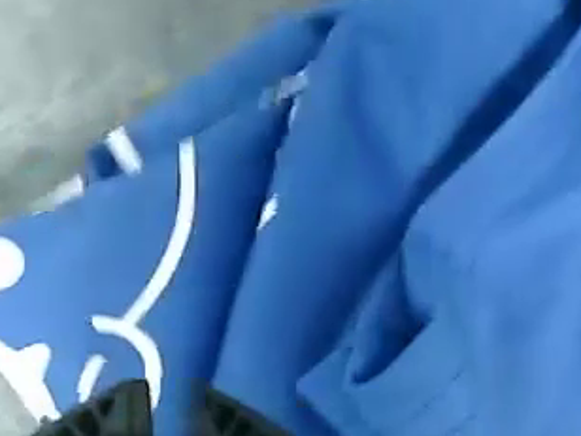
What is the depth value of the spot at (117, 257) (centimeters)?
20.6 cm.

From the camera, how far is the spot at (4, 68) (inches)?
8.7 in.

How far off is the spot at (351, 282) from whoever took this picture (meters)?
0.210 m.

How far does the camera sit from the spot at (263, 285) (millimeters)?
206 mm.

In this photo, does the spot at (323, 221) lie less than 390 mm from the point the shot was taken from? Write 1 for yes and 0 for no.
1

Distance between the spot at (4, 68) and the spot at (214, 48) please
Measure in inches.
2.2 in.

